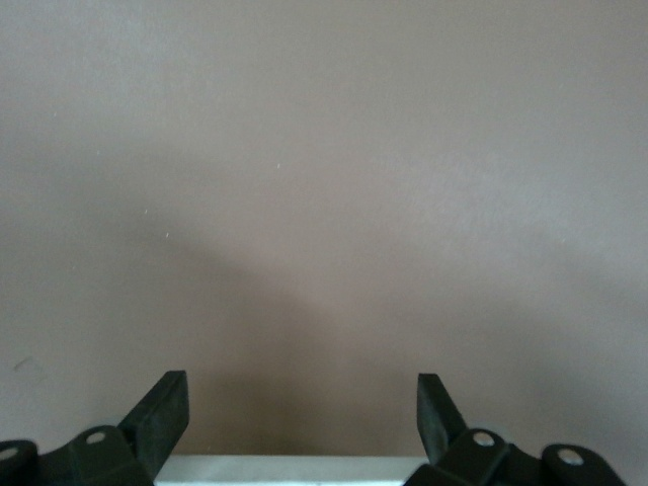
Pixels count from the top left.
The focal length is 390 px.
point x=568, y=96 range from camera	0.325 m.
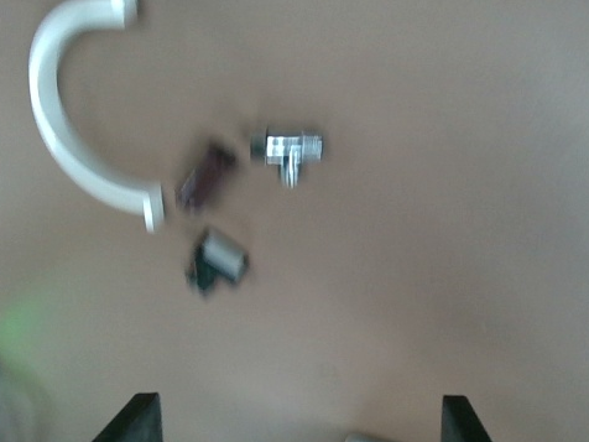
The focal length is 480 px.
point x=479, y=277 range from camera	0.433 m.
